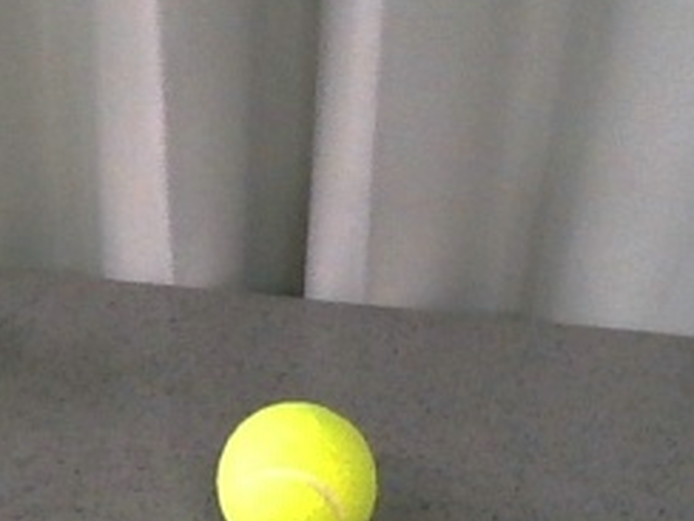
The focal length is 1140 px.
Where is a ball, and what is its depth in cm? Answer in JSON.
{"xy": [297, 468], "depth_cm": 45.4}
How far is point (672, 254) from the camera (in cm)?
63.4
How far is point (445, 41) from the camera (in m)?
0.591
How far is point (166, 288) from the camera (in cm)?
68.2
